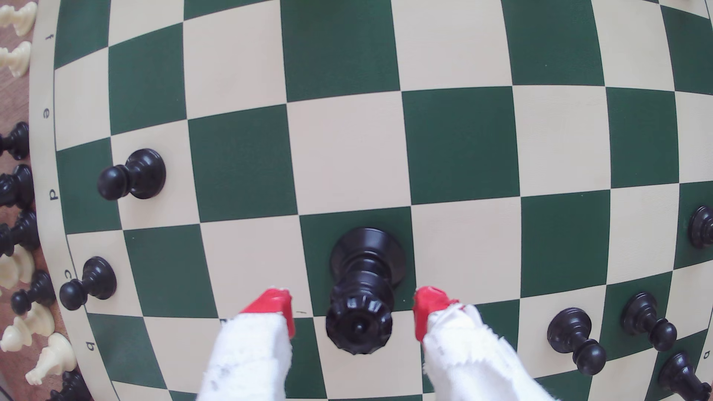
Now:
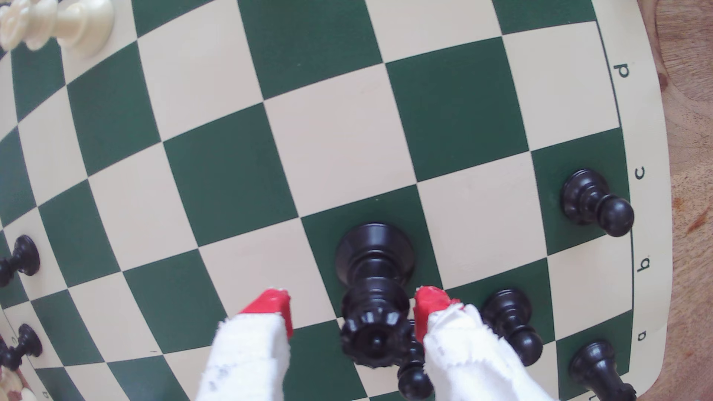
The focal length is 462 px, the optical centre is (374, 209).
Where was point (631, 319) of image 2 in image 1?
[705, 338]
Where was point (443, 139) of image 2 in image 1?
[630, 160]
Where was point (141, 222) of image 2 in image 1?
[342, 169]
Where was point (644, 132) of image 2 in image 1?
out of view
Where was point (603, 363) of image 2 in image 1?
[686, 369]
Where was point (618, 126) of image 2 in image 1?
out of view
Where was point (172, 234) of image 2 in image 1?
[379, 189]
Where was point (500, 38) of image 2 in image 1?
[673, 93]
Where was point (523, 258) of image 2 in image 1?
[657, 270]
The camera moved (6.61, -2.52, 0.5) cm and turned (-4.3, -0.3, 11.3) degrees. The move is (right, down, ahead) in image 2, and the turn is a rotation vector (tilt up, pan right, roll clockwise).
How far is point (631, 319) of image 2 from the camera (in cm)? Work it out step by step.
Match in image 1: (705, 338)
Lens distortion: too large to triangulate
Estimated depth ≈ 15.1 cm
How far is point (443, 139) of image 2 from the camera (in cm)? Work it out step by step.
Match in image 1: (630, 160)
Lens distortion: too large to triangulate
Estimated depth ≈ 13.1 cm
